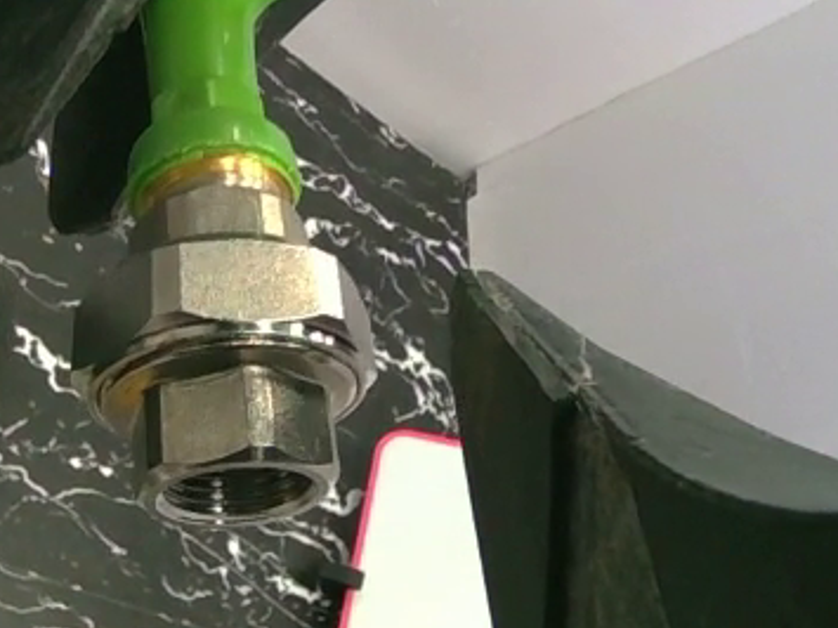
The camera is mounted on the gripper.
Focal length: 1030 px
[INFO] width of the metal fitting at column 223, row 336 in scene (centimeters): 3.8
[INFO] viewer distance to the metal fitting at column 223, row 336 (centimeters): 12.7
